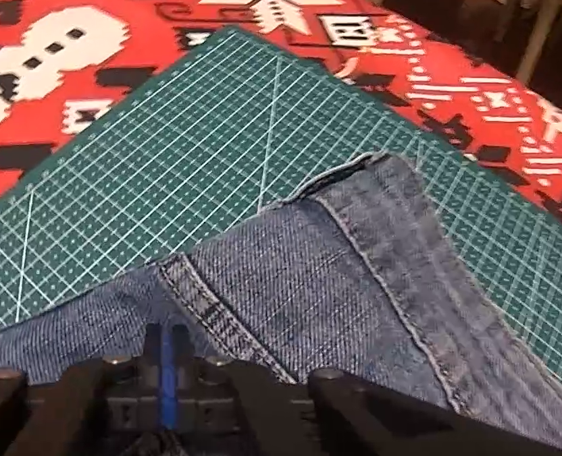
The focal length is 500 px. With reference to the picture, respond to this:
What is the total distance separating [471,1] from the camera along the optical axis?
1232 mm

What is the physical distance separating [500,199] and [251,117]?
0.403 ft

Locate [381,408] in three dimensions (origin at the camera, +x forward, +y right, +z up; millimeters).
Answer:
(80, 18, -30)

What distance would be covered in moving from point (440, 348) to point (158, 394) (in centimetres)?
9.4

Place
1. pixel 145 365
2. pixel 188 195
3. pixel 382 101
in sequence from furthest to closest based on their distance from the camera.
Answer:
1. pixel 382 101
2. pixel 188 195
3. pixel 145 365

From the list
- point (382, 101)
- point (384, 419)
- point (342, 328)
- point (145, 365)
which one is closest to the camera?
point (384, 419)

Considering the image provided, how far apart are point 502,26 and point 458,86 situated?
1.059m

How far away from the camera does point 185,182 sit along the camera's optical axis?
0.202 m

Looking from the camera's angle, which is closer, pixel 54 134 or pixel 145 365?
pixel 145 365

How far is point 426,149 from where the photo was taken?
231 millimetres

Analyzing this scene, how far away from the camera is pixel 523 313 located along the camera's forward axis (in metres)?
0.191

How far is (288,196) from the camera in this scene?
0.671 ft

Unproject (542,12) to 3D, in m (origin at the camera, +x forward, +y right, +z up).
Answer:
(0.707, 0.458, 0.347)

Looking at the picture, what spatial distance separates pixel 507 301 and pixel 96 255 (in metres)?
0.165

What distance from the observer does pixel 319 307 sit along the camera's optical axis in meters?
0.150

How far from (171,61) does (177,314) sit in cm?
15.3

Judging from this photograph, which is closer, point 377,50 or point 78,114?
point 78,114

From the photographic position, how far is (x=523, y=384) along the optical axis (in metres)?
0.154

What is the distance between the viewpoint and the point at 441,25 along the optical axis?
3.751 feet

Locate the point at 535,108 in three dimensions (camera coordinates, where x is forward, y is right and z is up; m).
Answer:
(0.266, 0.154, 0.067)

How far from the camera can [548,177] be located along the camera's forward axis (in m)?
0.236

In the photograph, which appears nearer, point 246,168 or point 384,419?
point 384,419

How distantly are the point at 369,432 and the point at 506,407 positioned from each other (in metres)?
0.103
